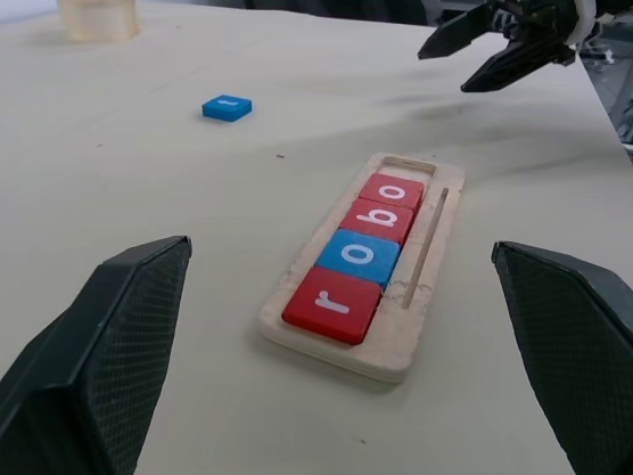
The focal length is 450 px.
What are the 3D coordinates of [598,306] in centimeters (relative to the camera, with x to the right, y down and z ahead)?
(4.3, 1.1, 6.9)

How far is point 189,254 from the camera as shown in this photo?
4.06 inches

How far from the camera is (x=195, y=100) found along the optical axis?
0.386 m

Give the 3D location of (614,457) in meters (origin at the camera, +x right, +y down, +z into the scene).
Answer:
(0.043, 0.032, 0.065)

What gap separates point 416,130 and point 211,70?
240mm

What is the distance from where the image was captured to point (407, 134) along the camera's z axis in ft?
1.106

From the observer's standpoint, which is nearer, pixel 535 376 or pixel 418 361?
pixel 535 376

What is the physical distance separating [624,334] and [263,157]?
10.16 inches

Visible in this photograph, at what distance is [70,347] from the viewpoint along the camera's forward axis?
0.196ft

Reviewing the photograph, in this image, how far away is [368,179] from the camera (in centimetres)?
26.2

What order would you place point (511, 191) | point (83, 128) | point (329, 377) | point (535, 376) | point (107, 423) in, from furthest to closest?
point (83, 128)
point (511, 191)
point (329, 377)
point (535, 376)
point (107, 423)

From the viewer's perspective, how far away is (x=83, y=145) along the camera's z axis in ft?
1.014

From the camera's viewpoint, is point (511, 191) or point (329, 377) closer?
point (329, 377)

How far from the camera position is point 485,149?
31.8 centimetres

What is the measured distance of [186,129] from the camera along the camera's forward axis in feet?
1.098

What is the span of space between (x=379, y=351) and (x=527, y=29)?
0.951 ft

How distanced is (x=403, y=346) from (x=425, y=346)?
0.045ft

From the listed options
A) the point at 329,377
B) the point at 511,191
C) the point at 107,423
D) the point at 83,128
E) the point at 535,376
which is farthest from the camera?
the point at 83,128

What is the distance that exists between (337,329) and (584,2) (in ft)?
0.976

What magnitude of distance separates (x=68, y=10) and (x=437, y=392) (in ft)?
1.970

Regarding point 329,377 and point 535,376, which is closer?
point 535,376

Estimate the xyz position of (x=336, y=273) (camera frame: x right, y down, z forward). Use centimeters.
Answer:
(0.8, 1.5, 18.9)

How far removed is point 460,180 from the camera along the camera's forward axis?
273mm
